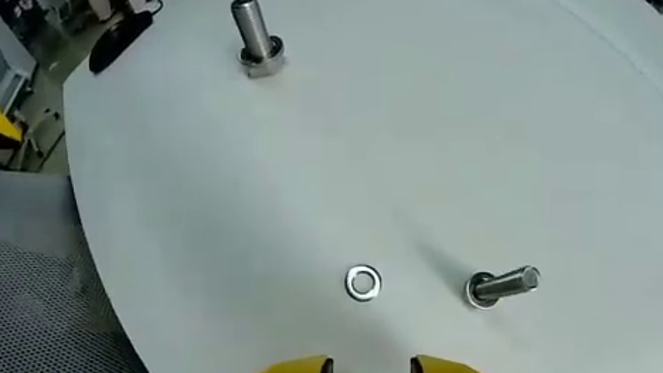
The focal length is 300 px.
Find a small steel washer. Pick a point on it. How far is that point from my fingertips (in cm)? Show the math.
Where the fingertips would meet: at (383, 350), depth ≈ 12.8 cm
Small steel washer: at (356, 271), depth ≈ 16.1 cm
Ahead = object depth - fingertip depth = 16.1 - 12.8 = 3.3 cm
Right of the fingertips ≈ -1.2 cm
Down from the fingertips ≈ -3.2 cm
Straight-line distance = sqrt(ahead^2 + right^2 + down^2) = sqrt(3.3^2 + (-1.2)^2 + (-3.2)^2) = 4.8 cm
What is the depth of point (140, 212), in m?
0.178
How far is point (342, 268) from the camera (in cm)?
16.1
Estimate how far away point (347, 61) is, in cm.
20.8
